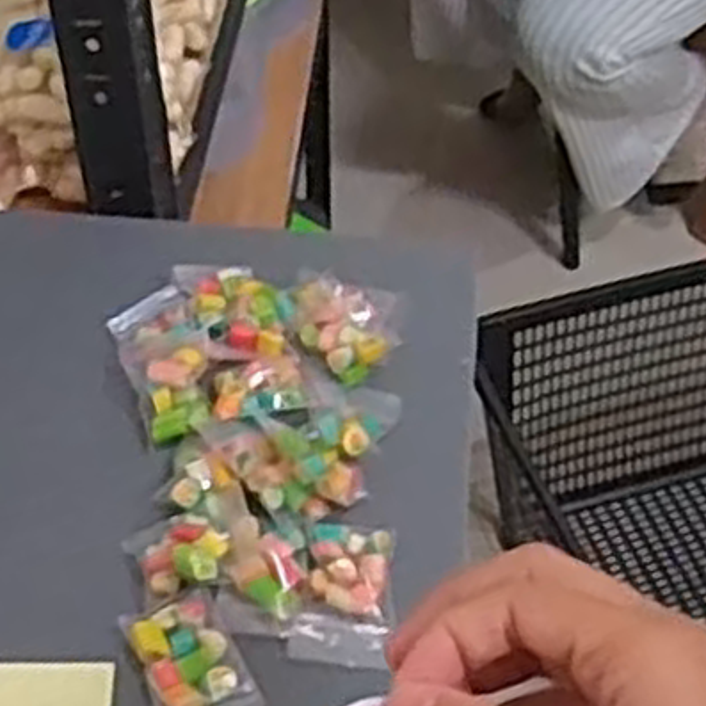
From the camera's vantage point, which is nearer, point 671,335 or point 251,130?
point 251,130

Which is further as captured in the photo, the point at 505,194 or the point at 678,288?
the point at 505,194

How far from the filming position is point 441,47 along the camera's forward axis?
219.9 centimetres

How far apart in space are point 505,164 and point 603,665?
2.034 m

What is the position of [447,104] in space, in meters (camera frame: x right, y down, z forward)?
(0.165, -0.439, 2.253)

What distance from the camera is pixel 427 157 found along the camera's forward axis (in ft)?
7.551

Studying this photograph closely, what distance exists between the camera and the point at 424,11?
7.131 ft

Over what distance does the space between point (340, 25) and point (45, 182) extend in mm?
1623

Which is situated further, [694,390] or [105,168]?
[694,390]

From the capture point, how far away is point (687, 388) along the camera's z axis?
1690 millimetres

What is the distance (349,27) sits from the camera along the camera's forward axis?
223.3cm

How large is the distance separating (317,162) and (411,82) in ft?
1.663

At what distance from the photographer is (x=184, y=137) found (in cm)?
72.5

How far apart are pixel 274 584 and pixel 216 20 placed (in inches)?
17.61

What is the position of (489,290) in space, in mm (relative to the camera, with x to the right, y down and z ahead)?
(212, -97, 2004)

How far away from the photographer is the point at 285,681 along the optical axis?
46.4cm

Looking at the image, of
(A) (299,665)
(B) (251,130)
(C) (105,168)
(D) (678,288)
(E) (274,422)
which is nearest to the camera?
(A) (299,665)

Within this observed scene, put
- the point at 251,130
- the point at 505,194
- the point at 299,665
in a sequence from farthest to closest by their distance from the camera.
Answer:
the point at 505,194, the point at 251,130, the point at 299,665

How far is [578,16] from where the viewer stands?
1.534m

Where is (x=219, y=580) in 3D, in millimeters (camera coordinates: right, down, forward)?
(-51, 87, 487)

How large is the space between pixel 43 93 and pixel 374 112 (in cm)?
169.7

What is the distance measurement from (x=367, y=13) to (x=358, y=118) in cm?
19.2

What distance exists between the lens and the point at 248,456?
51.6cm
